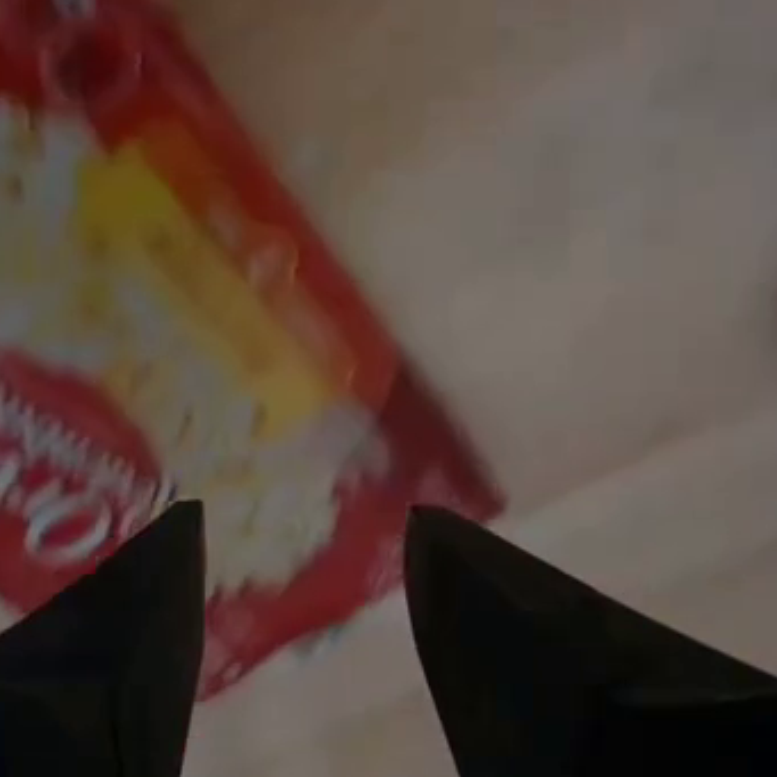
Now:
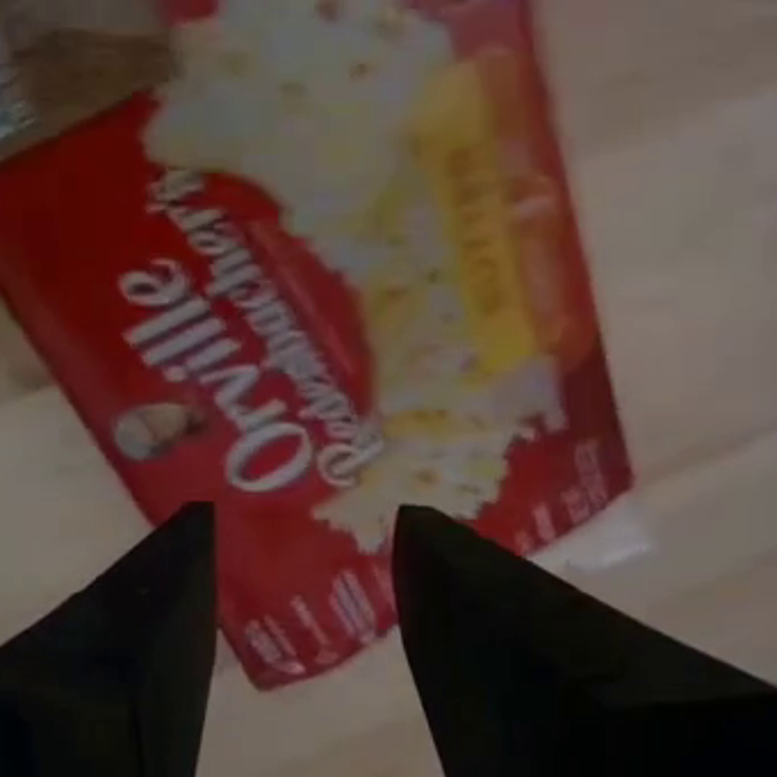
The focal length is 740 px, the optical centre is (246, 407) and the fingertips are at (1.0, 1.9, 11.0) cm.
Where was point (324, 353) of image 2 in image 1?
[86, 435]
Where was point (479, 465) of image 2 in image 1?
[303, 512]
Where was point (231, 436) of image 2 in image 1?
[21, 517]
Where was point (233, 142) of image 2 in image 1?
out of view
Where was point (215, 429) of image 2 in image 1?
[2, 514]
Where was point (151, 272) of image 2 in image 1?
out of view
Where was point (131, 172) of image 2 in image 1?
out of view
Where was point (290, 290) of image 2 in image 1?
[25, 388]
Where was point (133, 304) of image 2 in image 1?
out of view
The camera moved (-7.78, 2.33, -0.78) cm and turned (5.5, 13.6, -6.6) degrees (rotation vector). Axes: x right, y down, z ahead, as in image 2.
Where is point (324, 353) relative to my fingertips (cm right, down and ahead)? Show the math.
In image 1: (86, 435)
Lens distortion: small
With the camera's turn undone = (86, 435) rotated by (-5.5, -13.6, 6.6) degrees = (-120, 481)
Shift in x = -120 - 324 = -444 px
Pixels from centre = -120 - 246 = -366 px
Depth = (focal length · move right - pixels from centre · move ahead) / shift = (740 · (-7.78) - (-366) · (-0.78)) / (-444) = (-5757.2 - 285.48) / (-444) = -6042.68 / (-444) = 13.6 cm
Right of the camera = (x - centre x) · depth / focal length = (324 - 246) · 13.6 / 740 = 1.4 cm
Down from the camera = (y - centre y) · depth / focal length = (353 - 407) · 13.6 / 740 = -1.0 cm
From the fingertips = (right, down, depth) - fingertips = (1.4, -1.0, 13.6) - (1.0, 1.9, 11.0) = (0.4, -2.9, 2.6) cm
If I closed now, would that point be between the fingertips? no
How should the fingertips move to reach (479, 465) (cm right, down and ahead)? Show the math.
In image 1: (303, 512)
Lens distortion: small
With the camera's turn undone = (303, 512) rotated by (-5.5, -13.6, 6.6) degrees = (109, 583)
Shift in x = 109 - 479 = -370 px
Pixels from centre = 109 - 246 = -137 px
Depth = (focal length · move right - pixels from centre · move ahead) / shift = (740 · (-7.78) - (-137) · (-0.78)) / (-370) = (-5757.2 - 106.86) / (-370) = -5864.06 / (-370) = 15.8 cm
Right of the camera = (x - centre x) · depth / focal length = (479 - 246) · 15.8 / 740 = 5.0 cm
Down from the camera = (y - centre y) · depth / focal length = (465 - 407) · 15.8 / 740 = 1.2 cm
From the fingertips = (right, down, depth) - fingertips = (5.0, 1.2, 15.8) - (1.0, 1.9, 11.0) = (4.0, -0.7, 4.8) cm
If I closed now, would that point be between the fingertips? no
